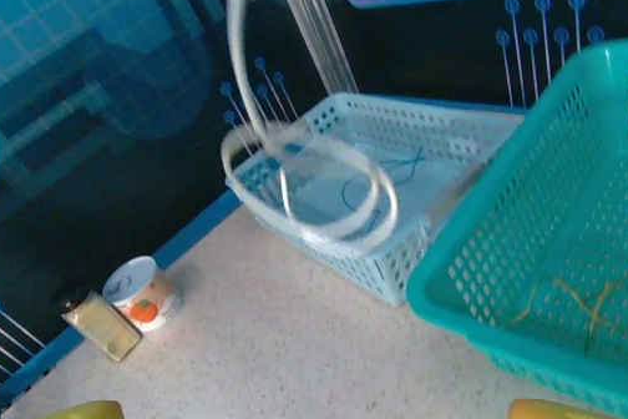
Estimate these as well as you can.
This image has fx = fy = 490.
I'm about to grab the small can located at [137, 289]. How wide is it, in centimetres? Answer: Roughly 9.1 cm.
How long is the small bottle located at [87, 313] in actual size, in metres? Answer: Roughly 0.109 m.
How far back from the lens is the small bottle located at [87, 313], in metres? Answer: Roughly 0.540 m.
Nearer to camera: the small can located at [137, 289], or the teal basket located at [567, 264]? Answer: The teal basket.
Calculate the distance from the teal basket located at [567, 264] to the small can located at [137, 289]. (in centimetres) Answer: Roughly 44.8 cm.
